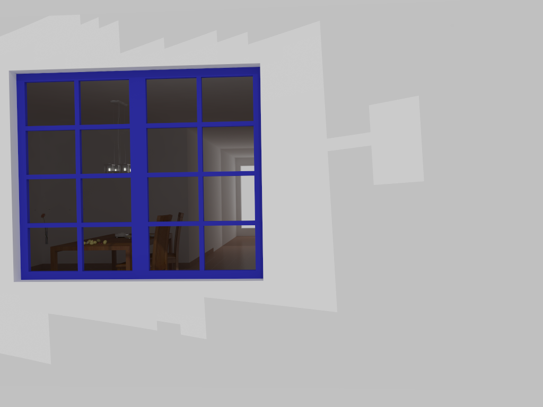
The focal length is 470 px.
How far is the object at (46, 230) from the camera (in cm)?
554.7
